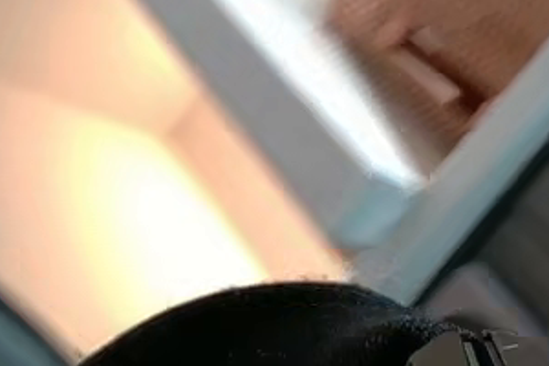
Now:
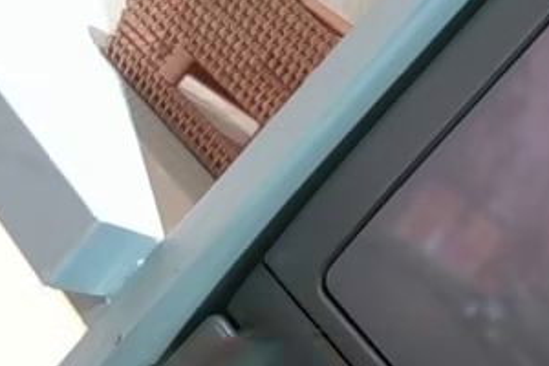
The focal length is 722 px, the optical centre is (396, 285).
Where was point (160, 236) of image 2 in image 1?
[418, 186]
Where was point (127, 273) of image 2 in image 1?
[388, 222]
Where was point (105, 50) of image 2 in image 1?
[327, 21]
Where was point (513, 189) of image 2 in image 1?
out of view
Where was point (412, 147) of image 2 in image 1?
out of view
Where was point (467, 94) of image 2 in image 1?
out of view
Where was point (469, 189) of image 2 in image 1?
out of view
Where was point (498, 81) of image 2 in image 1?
out of view
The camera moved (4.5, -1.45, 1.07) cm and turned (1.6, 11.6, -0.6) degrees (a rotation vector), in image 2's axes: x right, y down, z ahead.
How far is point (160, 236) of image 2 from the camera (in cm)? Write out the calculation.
Same point in image 1: (418, 186)
Lens distortion: small
Without the rotation = (418, 186) rotated by (-1.6, -11.6, 0.6) degrees = (272, 205)
Parallax in x = 272 - 160 = 112 px
Pixels from centre = 272 - 396 = -124 px
Depth = (focal length * move right - pixels from centre * move ahead) / parallax = (722 * 4.5 - (-124) * 1.07) / 112 = (3249 - (-132.68)) / 112 = 3381.68 / 112 = 30.2 cm
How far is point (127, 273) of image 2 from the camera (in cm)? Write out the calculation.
Same point in image 1: (388, 222)
Lens distortion: small
Without the rotation = (388, 222) rotated by (-1.6, -11.6, 0.6) degrees = (240, 240)
Parallax in x = 240 - 127 = 113 px
Pixels from centre = 240 - 396 = -156 px
Depth = (focal length * move right - pixels from centre * move ahead) / parallax = (722 * 4.5 - (-156) * 1.07) / 113 = (3249 - (-166.92)) / 113 = 3415.92 / 113 = 30.2 cm
